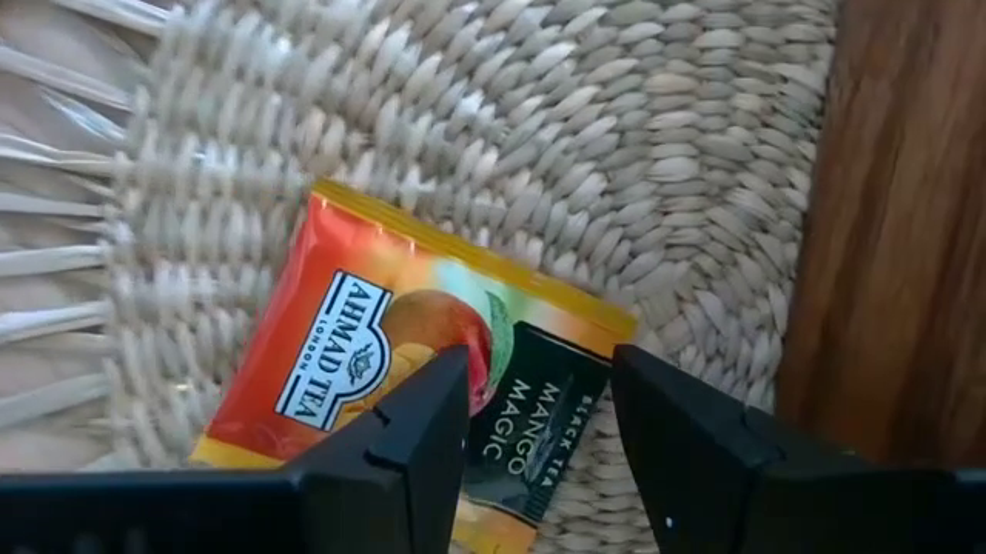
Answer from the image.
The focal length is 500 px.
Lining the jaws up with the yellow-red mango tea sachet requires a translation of 32 millimetres left and 18 millimetres up.
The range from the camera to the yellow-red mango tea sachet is 99 millimetres.
